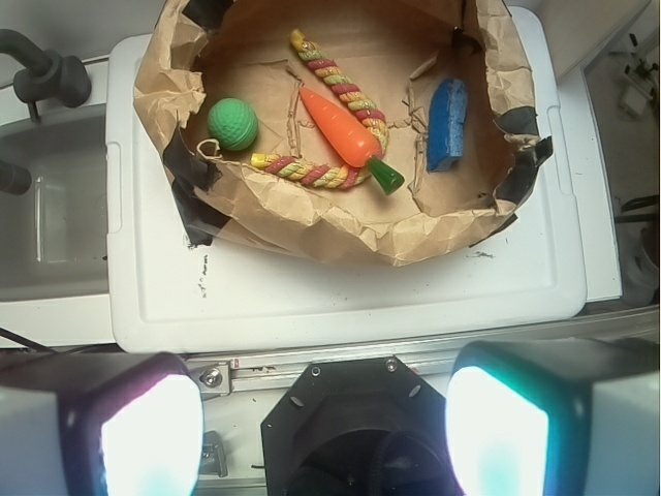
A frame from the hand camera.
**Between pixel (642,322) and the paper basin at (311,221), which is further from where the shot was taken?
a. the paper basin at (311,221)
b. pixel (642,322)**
b

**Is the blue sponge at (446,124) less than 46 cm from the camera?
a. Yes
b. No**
a

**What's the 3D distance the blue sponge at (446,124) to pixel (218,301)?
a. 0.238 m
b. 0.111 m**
a

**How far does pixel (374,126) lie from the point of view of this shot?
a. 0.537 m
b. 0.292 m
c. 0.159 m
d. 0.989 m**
b

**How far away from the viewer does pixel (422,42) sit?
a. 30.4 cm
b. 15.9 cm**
a

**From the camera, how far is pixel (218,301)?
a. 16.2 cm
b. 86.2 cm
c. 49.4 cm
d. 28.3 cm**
d

